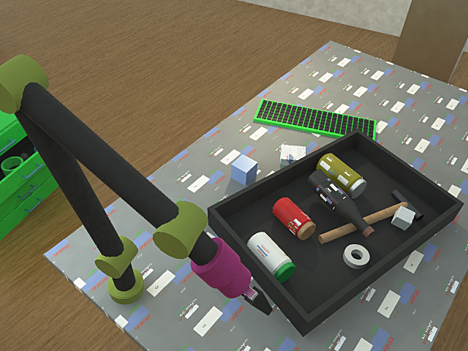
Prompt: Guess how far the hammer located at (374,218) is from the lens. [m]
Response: 1.18

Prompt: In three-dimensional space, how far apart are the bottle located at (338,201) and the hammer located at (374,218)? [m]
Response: 0.12

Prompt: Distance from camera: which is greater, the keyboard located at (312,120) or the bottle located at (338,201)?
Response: keyboard

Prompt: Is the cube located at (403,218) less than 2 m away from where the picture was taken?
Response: yes

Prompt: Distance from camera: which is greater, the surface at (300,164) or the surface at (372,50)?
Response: surface at (372,50)

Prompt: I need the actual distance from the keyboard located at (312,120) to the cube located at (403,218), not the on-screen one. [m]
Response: 0.51

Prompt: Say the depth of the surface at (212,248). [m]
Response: 0.70

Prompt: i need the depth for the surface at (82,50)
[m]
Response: 3.25

